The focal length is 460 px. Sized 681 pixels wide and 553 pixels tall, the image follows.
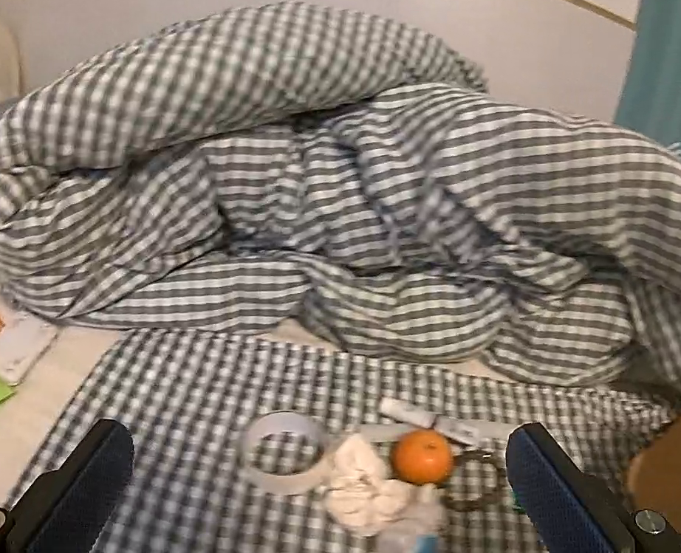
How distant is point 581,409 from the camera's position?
490 mm

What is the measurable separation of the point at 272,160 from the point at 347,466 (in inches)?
13.29

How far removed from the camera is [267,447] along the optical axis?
0.419 m

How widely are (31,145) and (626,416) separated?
73.7cm

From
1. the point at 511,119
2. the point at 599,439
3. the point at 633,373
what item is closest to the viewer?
the point at 511,119

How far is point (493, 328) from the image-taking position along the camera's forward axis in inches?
20.89

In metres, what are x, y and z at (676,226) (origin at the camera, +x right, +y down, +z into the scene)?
(0.350, -0.056, 0.377)

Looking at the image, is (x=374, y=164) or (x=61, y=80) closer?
(x=61, y=80)

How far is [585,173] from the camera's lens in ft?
1.333

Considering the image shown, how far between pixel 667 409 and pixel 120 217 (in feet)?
2.406

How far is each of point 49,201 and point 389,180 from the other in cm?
35.0

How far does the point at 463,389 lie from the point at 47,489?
19.64 inches

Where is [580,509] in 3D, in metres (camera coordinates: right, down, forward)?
(0.048, 0.045, 0.073)

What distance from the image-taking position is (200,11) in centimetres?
111.0

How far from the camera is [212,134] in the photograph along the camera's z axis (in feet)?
1.465

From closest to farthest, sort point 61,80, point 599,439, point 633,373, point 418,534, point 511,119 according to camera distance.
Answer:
point 418,534, point 61,80, point 511,119, point 599,439, point 633,373

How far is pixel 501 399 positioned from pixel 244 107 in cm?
43.2

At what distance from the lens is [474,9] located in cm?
107.2

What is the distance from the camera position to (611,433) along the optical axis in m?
0.465

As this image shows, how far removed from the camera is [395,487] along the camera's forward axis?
370 millimetres

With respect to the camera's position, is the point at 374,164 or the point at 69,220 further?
the point at 374,164

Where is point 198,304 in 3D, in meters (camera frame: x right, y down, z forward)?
(-0.163, 0.032, 0.508)
